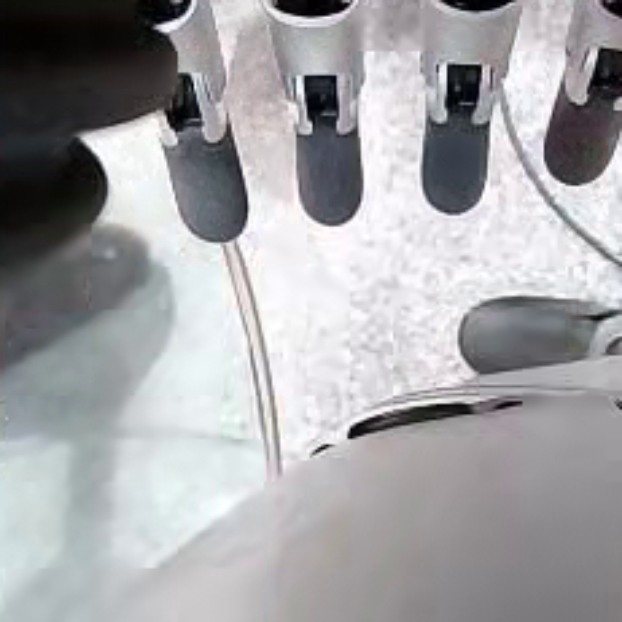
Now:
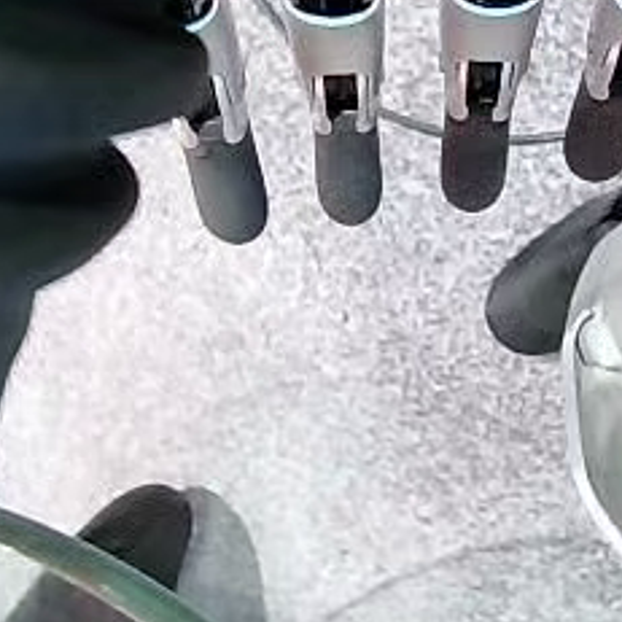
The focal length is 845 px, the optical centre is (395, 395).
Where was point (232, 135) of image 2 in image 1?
on the gripper
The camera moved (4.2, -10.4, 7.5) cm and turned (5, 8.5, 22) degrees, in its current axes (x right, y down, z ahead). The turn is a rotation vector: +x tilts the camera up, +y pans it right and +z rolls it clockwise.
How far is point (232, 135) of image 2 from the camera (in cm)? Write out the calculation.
Match in image 1: it moves with the camera, so can't triangulate
Depth ≈ 13.9 cm
